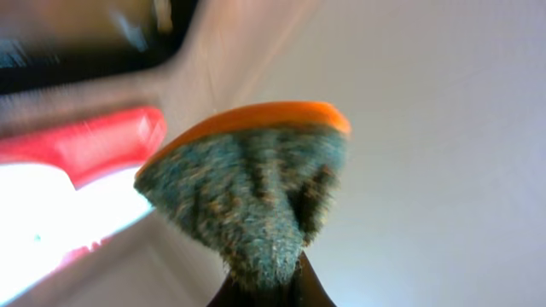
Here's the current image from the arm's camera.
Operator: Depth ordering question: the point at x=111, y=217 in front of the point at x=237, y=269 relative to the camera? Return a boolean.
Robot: False
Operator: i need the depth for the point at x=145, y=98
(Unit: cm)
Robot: 30.2 cm
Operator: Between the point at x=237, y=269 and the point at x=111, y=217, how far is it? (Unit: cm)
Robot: 48.2 cm
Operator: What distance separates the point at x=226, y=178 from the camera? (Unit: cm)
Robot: 7.2 cm
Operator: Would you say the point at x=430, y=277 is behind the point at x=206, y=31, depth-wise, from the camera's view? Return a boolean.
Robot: True
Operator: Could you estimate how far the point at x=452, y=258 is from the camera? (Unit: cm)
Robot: 43.9 cm
